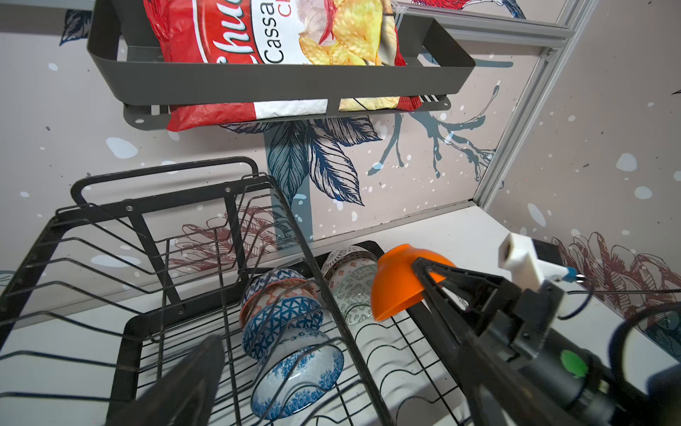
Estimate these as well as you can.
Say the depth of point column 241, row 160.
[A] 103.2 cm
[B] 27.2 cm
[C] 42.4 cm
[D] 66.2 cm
[B]

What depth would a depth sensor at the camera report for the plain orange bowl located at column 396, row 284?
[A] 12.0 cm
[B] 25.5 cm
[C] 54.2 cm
[B]

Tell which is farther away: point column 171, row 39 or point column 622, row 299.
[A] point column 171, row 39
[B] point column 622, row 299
[B]

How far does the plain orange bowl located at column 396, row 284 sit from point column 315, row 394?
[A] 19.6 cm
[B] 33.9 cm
[A]

